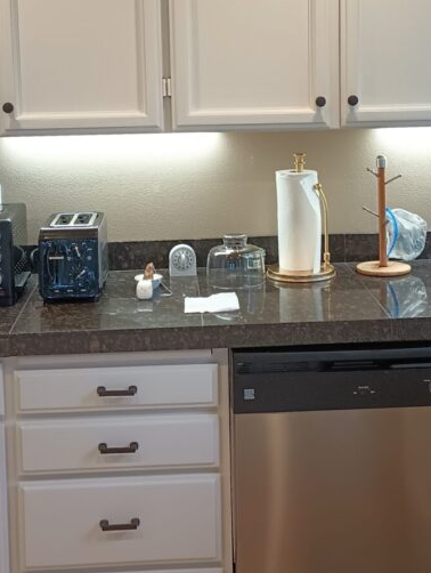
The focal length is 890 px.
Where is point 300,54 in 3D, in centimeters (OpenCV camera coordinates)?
(24, -65, 243)

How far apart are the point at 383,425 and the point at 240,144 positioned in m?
0.97

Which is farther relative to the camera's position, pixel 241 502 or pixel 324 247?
pixel 324 247

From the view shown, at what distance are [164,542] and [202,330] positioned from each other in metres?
0.54

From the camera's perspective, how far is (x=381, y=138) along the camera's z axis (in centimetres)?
278

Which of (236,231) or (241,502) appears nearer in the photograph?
(241,502)

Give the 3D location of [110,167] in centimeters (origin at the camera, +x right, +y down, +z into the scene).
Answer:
(-33, -37, 275)

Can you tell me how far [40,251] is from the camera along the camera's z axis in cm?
243

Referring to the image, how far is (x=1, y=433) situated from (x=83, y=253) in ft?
1.64

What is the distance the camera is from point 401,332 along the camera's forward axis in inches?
88.4

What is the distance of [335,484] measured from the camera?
231cm

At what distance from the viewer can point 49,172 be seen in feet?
9.01

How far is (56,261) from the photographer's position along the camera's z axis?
2427 mm

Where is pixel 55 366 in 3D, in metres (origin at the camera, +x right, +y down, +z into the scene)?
(-0.39, 0.19, 2.25)

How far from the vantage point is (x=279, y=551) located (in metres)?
2.34

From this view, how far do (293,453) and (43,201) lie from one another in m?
1.10

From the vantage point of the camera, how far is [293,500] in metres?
2.32

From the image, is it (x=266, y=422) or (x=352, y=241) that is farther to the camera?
(x=352, y=241)

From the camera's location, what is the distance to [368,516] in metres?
2.34

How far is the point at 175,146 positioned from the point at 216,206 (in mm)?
229

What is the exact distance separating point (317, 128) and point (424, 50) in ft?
1.22
